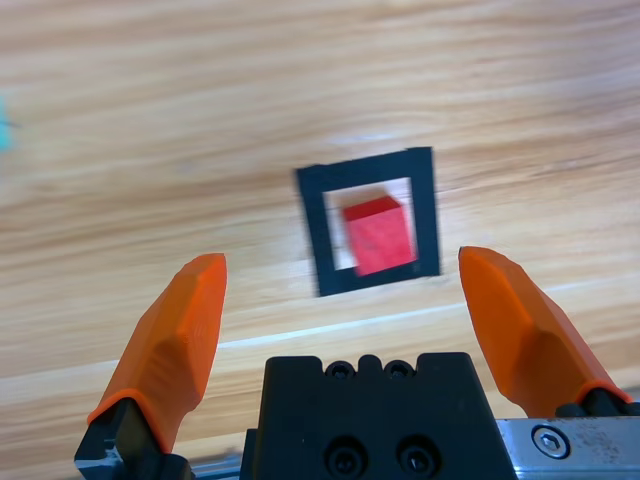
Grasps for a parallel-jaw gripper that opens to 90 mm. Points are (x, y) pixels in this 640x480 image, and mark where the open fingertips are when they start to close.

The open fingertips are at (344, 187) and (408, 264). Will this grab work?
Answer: Yes

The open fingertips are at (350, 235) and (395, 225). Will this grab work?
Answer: No

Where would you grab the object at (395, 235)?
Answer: [[332, 242], [414, 217]]

